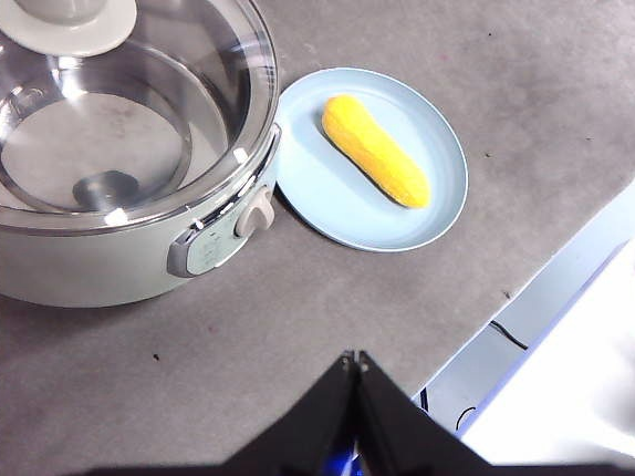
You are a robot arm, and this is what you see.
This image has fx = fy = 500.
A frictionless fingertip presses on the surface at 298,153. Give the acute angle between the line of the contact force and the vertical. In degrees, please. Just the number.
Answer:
3
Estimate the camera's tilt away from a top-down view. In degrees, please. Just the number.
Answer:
29
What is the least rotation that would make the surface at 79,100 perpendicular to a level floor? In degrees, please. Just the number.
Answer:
71
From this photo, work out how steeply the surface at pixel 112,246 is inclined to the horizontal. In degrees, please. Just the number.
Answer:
85
